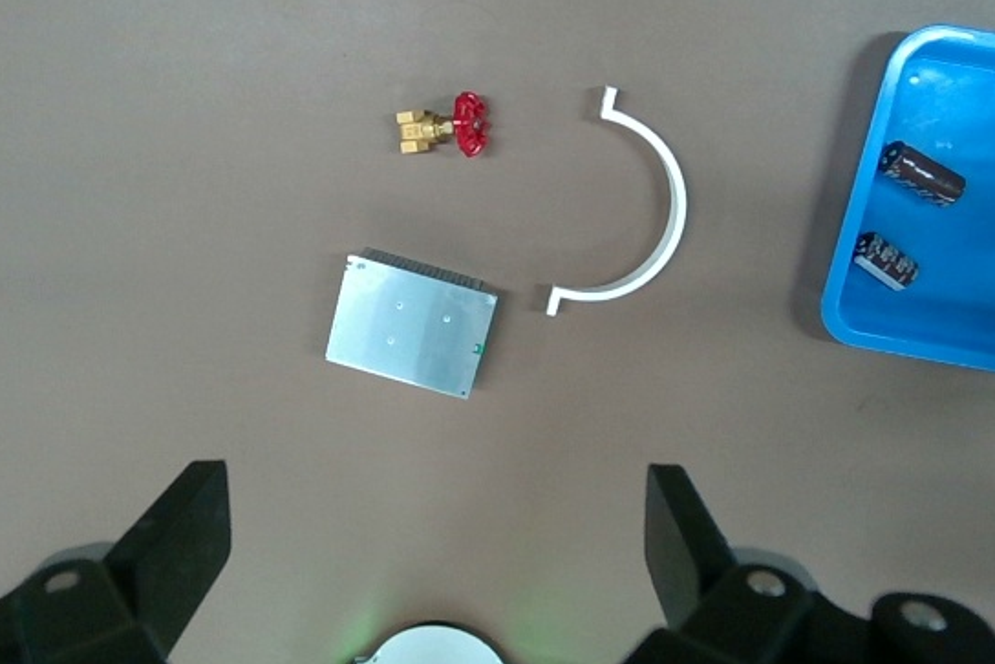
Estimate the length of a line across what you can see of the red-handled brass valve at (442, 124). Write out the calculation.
Actual span ≈ 7.4 cm
Endpoints: (399, 124), (489, 124)
Span in pixels = 489 - 399 = 90 px
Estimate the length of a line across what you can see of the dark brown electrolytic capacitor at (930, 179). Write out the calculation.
Actual span ≈ 6.6 cm
Endpoints: (882, 152), (958, 195)
Span in pixels = sqrt((958 - 882)^2 + (195 - 152)^2) = 87 px
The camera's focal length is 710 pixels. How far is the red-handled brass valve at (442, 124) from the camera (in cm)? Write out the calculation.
Depth = focal length * actual span / span in pixels = 710 * 7.4 / 90 = 58.4 cm
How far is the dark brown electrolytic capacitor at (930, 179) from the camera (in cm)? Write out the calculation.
Depth = focal length * actual span / span in pixels = 710 * 6.6 / 87 = 53.9 cm
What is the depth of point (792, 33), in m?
0.573
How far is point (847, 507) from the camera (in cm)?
65.3
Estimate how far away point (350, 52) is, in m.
0.598
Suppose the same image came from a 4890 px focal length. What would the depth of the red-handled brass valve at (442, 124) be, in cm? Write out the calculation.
Depth = focal length * actual span / span in pixels = 4890 * 7.4 / 90 = 402.1 cm
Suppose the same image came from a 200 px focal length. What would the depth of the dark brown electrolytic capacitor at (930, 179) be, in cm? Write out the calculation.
Depth = focal length * actual span / span in pixels = 200 * 6.6 / 87 = 15.2 cm
